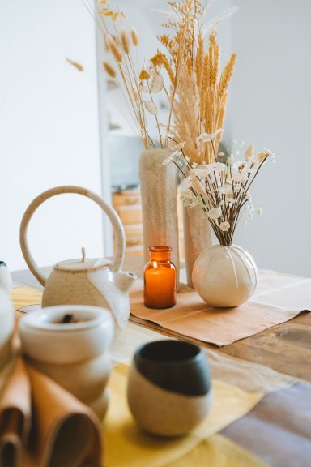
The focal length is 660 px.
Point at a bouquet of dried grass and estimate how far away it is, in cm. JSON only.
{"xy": [221, 188], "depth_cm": 116.2}
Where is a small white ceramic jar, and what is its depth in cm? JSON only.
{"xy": [72, 349], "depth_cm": 73.7}
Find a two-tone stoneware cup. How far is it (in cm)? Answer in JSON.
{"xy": [169, 387], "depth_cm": 74.8}
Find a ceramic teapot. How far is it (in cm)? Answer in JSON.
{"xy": [83, 268], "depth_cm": 96.1}
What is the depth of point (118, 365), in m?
0.95
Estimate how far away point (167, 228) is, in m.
1.34
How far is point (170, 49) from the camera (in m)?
1.28
